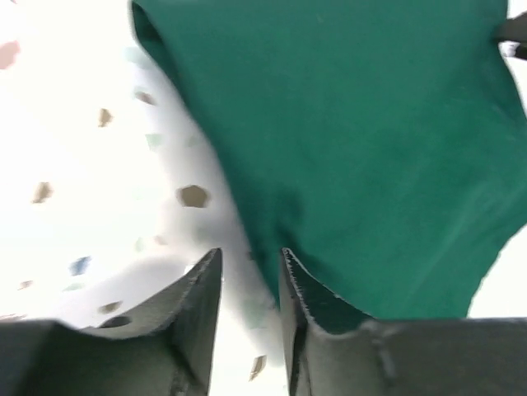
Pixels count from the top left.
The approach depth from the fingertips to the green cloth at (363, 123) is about 0.11 metres.
